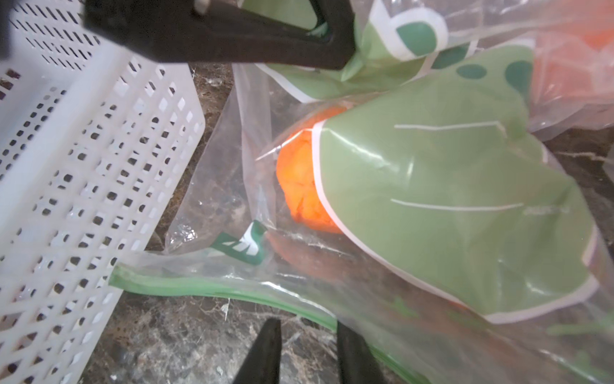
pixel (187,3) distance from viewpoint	0.062 m
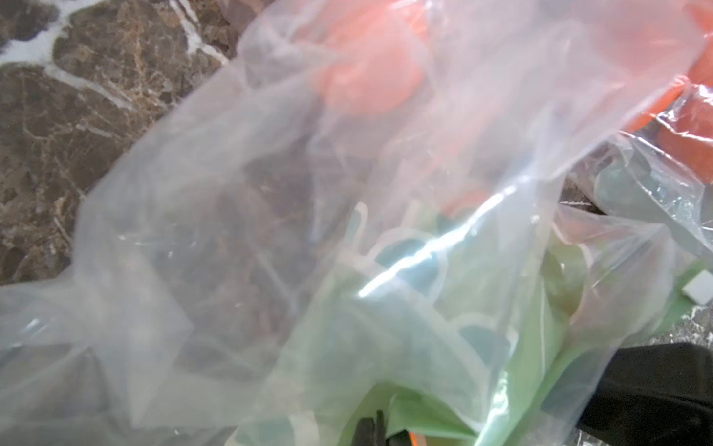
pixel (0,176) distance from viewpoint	0.153 m
